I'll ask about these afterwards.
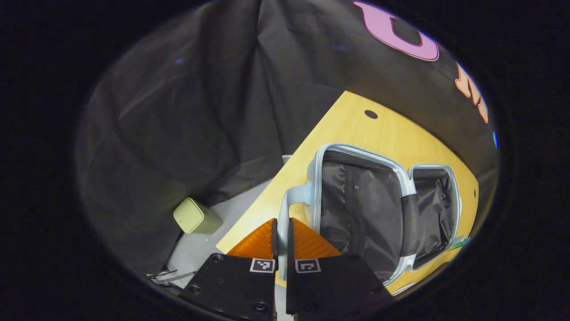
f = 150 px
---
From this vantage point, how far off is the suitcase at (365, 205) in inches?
8.1

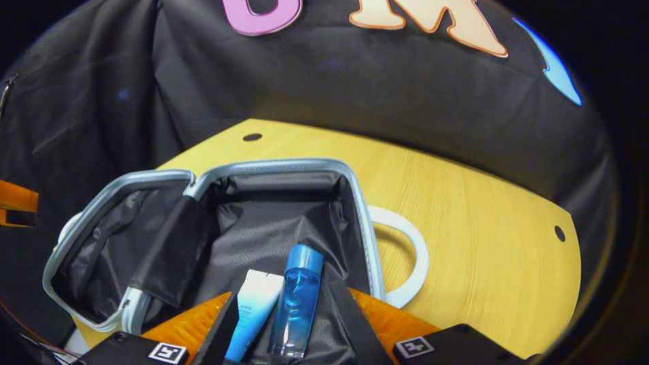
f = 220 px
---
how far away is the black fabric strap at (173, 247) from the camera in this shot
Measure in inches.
7.1

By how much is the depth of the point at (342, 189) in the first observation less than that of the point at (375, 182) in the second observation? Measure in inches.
7.4

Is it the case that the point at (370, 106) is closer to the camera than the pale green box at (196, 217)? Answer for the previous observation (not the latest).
yes

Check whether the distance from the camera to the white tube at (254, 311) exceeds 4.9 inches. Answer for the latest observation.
yes

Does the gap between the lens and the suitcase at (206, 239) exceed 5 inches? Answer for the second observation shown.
yes

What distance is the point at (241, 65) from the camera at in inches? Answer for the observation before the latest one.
16.8

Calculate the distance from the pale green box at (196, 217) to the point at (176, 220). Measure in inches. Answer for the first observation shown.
6.6

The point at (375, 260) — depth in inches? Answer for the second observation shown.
7.3

